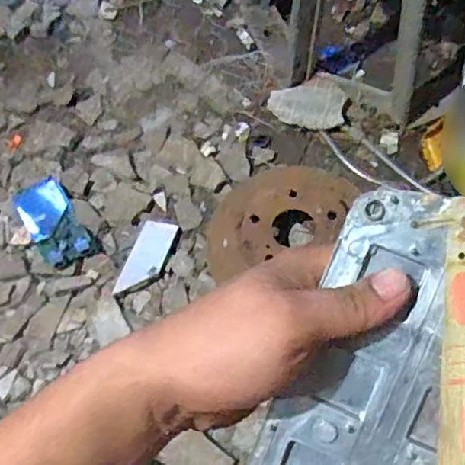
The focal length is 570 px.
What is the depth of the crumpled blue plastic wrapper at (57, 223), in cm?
84.4
